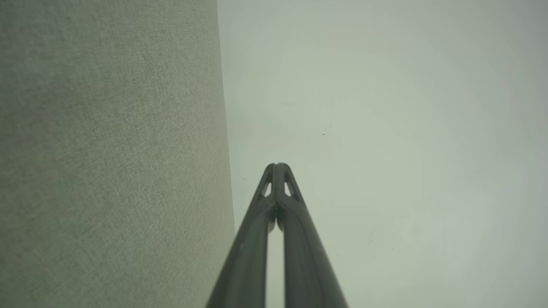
- At what distance from the camera does pixel (96, 134) appear?
[A] 4.5 in [B] 7.1 in
- [A]
- At what distance from the camera does pixel (429, 172) appear?
[A] 7.8 in [B] 13.4 in [C] 23.0 in
- [C]
- At what distance from the camera does pixel (457, 175) appear?
[A] 132.1 in [B] 22.5 in [C] 40.6 in [D] 73.2 in
- [B]
- At what distance from the camera does pixel (481, 61) appear?
[A] 3.9 in [B] 8.3 in [C] 17.5 in
- [C]
- At what distance from the camera does pixel (420, 67) appear?
[A] 18.9 in [B] 10.5 in
- [A]
